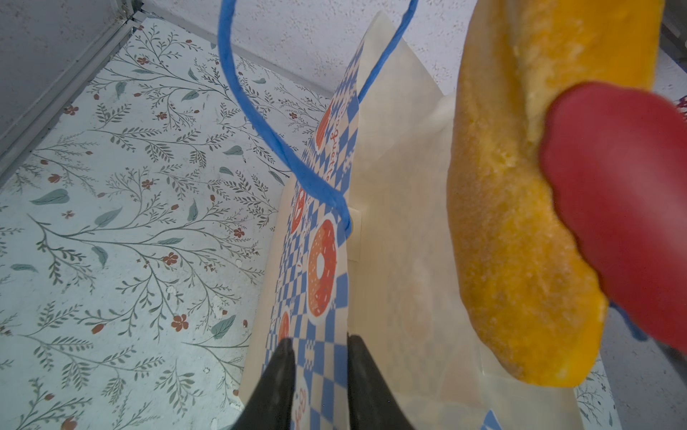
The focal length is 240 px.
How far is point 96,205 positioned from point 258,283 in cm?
22.3

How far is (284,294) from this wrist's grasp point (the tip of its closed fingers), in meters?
0.092

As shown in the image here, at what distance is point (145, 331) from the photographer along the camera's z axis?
278mm

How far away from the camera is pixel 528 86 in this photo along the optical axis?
0.083 meters

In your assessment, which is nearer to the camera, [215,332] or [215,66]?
[215,332]

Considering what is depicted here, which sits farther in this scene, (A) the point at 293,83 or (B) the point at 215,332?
(A) the point at 293,83

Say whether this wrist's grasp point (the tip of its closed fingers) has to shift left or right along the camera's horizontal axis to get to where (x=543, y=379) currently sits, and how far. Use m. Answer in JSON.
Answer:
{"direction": "right", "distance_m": 0.090}

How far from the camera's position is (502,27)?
9.0cm

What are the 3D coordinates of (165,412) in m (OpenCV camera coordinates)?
(-0.170, 0.202, 0.260)

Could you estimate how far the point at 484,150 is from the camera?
9.7 centimetres

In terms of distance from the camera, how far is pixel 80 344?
25.5 centimetres

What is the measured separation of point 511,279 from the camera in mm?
96

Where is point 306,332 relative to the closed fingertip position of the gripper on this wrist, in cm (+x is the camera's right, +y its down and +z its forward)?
(-0.8, 0.4, 2.4)

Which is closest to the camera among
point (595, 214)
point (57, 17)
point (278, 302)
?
point (595, 214)

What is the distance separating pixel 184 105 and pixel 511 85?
0.448 m

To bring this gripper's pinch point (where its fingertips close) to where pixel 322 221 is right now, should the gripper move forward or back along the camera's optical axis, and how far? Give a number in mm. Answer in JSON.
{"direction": "forward", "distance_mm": 37}

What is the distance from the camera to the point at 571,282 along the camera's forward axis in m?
0.087

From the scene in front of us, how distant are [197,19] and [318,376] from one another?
0.622 meters

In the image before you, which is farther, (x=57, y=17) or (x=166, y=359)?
(x=57, y=17)

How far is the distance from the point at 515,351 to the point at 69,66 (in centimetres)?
64.2

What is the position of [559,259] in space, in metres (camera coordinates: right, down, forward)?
(0.086, 0.016, 0.087)

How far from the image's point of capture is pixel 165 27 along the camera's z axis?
0.443 meters

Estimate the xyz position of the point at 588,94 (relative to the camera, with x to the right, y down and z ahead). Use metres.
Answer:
(0.082, -0.034, 0.074)

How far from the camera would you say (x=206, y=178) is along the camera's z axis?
1.206 ft

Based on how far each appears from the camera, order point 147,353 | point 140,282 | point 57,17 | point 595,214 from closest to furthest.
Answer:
point 595,214, point 147,353, point 140,282, point 57,17

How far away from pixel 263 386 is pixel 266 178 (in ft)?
1.184

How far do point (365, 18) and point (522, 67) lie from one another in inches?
17.93
